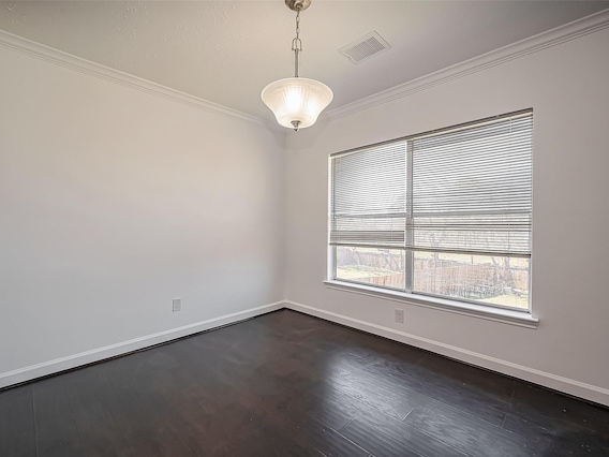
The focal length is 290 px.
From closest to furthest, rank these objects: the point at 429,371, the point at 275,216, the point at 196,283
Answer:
the point at 429,371 → the point at 196,283 → the point at 275,216

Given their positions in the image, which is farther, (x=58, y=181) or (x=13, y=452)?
(x=58, y=181)

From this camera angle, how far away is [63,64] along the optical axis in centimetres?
236

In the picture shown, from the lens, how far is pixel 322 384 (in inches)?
91.4

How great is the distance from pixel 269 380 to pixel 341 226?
203 centimetres

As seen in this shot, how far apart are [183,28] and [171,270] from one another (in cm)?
225

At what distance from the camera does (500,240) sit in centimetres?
261

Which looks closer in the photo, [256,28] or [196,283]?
[256,28]

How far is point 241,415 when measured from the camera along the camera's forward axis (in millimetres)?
1918

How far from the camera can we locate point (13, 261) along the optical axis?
216 cm

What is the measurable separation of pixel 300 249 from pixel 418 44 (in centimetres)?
270

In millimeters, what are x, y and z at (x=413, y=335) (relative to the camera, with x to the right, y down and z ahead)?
(1113, 1099, 3049)

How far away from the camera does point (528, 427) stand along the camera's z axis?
189 centimetres

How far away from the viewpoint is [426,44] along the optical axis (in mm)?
2372

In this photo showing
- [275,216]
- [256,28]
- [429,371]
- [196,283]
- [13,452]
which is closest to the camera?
[13,452]

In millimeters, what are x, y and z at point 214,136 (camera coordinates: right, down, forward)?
(-1090, -1109, 3471)

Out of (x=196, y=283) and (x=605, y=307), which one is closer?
(x=605, y=307)

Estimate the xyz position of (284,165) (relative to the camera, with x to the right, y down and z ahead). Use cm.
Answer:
(-31, -94, 433)

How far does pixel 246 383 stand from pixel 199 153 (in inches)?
96.7

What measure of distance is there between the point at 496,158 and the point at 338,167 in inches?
67.7

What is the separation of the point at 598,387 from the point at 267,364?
2464 mm

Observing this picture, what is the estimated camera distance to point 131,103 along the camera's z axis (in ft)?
9.12

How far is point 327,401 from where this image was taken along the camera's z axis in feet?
6.86
